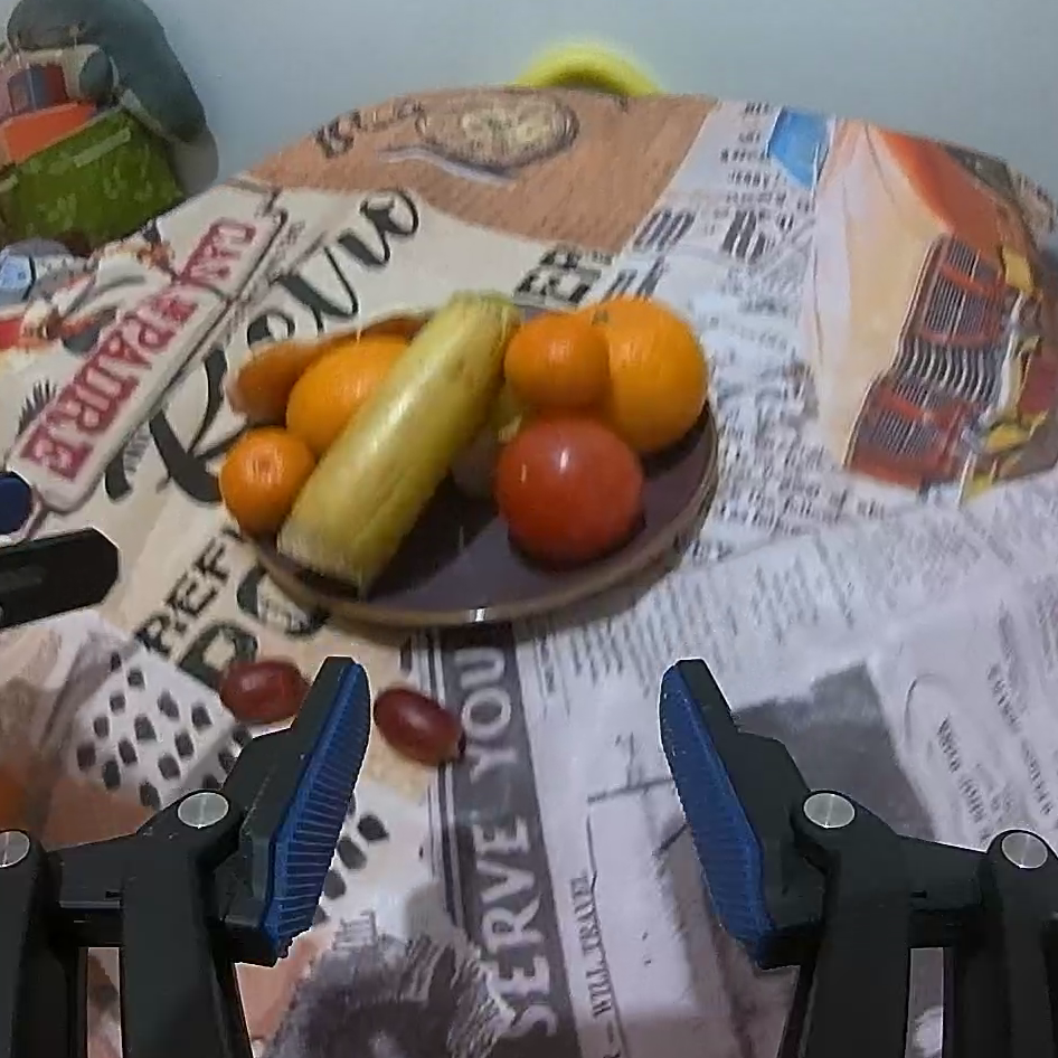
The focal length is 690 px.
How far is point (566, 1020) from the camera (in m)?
0.135
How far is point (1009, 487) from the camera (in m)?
0.236
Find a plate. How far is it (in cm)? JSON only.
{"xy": [459, 568], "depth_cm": 23.6}
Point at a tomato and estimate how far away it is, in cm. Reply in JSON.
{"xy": [564, 478], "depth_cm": 21.0}
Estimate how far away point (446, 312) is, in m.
0.226
